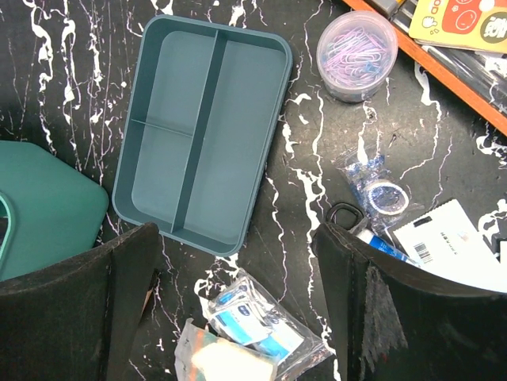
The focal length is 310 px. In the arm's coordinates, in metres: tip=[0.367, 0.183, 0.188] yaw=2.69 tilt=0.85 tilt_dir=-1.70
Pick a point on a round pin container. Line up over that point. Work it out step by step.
Round pin container: at (358, 45)
Going straight down, the gripper lands at: (297, 196)
Offset right in the image: about 0.053 m
Offset up in the image: about 0.120 m
Image right, in the arm's axes = (cos(yaw), sin(yaw)) = (cos(2.69), sin(2.69)) = (-0.900, 0.436)
Image up, in the arm's axes = (-sin(yaw), cos(yaw)) = (-0.436, -0.900)
Move = offset right * image right + offset up * image up = 0.053 * (-0.900, 0.436) + 0.120 * (-0.436, -0.900) = (-0.100, -0.085) m
Target = tip + move = (0.367, 0.183) + (-0.100, -0.085) = (0.267, 0.098) m
Distance to move = sqrt((-0.100)^2 + (-0.085)^2) = 0.131 m
Lined up already (within 0.02 m)? 0.131 >= 0.02, so no
